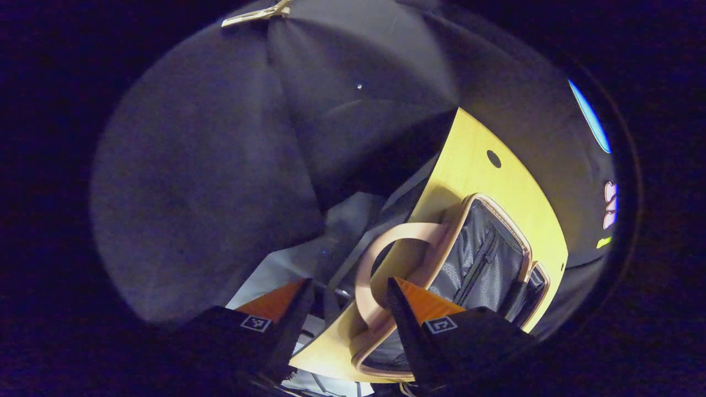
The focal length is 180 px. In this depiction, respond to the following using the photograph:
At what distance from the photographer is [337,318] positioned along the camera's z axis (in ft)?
0.586

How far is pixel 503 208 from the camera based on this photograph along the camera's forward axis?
0.944ft

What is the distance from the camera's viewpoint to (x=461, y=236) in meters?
0.199

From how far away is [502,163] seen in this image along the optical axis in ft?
1.118

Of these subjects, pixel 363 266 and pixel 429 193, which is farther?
pixel 429 193

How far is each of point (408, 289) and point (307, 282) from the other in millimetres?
80

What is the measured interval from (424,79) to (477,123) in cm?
21.8

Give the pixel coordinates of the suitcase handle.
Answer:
[380, 259]

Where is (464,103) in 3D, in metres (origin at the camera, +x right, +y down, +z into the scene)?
(0.296, -0.309, 0.348)

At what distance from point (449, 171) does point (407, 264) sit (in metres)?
0.197

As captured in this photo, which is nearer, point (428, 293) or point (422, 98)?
point (428, 293)

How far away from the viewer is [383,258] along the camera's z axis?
0.689 feet

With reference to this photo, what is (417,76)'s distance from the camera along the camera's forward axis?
273mm

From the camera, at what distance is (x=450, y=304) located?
83 millimetres

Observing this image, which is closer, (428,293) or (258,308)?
(258,308)

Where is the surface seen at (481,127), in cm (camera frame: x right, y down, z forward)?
(35.5, -24.3, 36.9)

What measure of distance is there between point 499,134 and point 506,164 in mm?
104

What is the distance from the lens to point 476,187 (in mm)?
287
